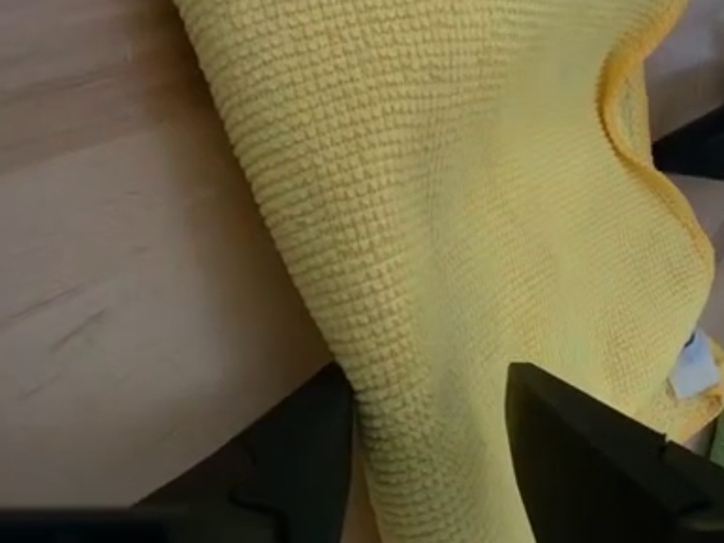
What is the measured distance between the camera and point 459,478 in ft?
0.343

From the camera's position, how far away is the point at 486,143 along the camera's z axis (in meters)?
0.126

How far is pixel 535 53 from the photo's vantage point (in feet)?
0.428

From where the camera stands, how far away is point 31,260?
0.274 feet

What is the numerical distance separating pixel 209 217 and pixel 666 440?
2.93 inches

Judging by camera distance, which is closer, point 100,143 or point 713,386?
point 100,143

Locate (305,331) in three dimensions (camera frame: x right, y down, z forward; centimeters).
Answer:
(-1.0, 1.1, 11.2)

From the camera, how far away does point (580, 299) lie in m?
0.154

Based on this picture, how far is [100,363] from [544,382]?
6.6 centimetres

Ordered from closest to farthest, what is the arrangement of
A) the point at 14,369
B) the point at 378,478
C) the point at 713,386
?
the point at 14,369 < the point at 378,478 < the point at 713,386

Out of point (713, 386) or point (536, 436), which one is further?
point (713, 386)

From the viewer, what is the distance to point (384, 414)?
0.097 m

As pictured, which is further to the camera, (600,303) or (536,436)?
(600,303)

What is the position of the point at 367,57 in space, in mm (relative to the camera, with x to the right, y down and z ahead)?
(1, -32, 93)

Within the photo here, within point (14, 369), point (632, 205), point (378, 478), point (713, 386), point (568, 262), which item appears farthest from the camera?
point (713, 386)

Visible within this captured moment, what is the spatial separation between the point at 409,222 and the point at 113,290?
0.046 meters

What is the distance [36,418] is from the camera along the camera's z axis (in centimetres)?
8.2

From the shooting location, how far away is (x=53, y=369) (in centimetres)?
8.4

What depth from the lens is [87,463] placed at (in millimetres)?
86

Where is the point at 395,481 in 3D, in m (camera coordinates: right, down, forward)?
(0.006, 0.035, 0.101)

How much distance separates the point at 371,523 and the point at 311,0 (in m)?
0.094

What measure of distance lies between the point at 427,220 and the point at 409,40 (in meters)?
0.029

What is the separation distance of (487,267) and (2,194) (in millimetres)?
86
